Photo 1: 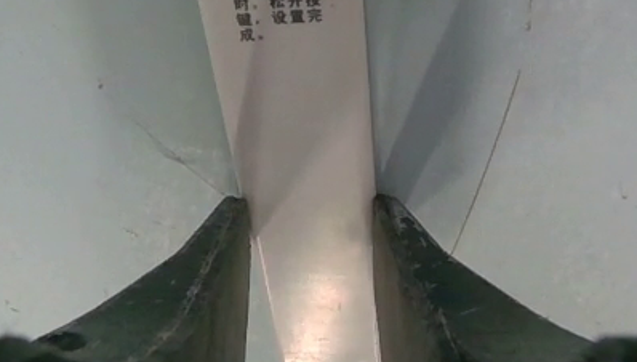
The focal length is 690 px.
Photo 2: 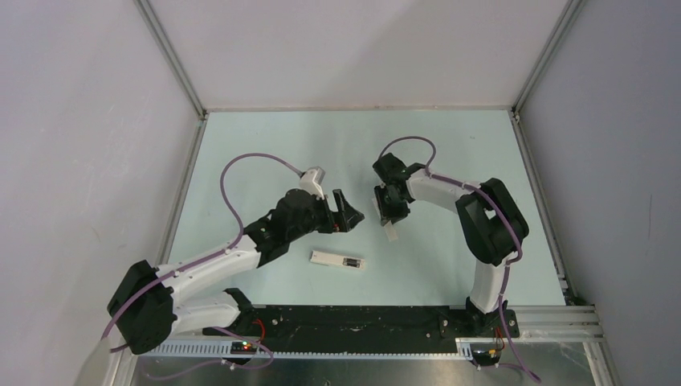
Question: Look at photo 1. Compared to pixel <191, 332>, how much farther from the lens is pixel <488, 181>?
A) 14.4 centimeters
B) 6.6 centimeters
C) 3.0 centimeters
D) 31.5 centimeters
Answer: B)

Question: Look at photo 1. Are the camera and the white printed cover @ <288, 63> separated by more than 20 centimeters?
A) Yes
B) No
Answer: B)

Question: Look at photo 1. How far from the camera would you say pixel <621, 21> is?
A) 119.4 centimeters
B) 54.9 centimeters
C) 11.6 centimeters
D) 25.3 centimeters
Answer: C)

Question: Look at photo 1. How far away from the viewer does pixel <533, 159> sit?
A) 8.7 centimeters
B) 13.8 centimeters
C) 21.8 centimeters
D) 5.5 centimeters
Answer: B)

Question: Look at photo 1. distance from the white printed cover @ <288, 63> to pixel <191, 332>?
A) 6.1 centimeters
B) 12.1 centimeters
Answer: A)

